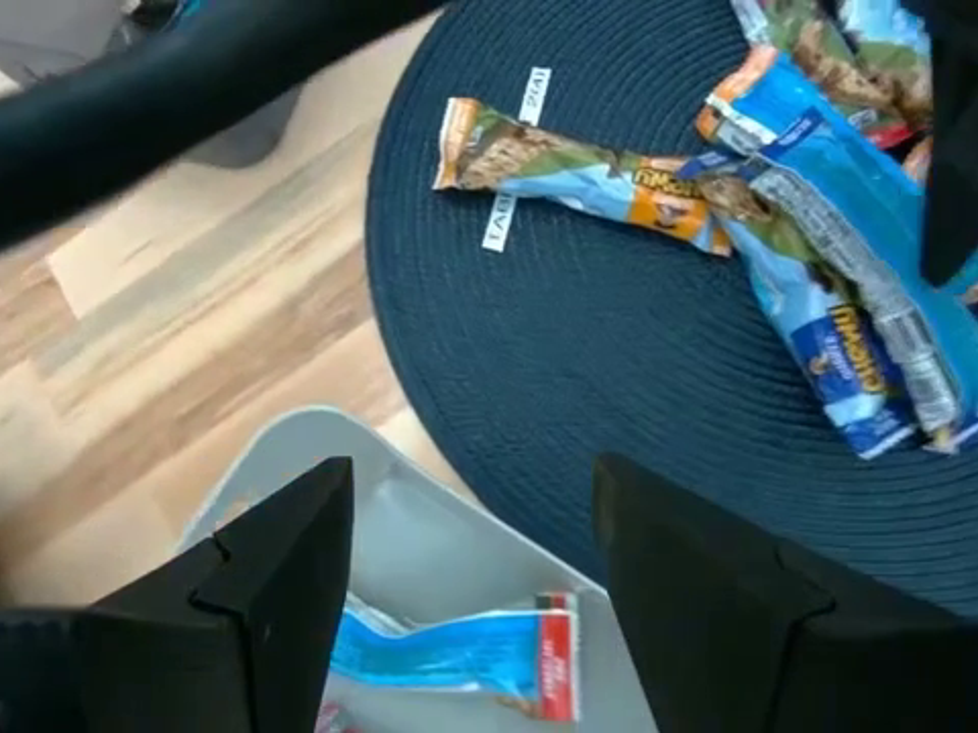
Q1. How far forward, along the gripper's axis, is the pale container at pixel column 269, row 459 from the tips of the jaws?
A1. Approx. 0.092 metres

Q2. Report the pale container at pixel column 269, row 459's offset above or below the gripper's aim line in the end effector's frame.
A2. 0.042 metres down

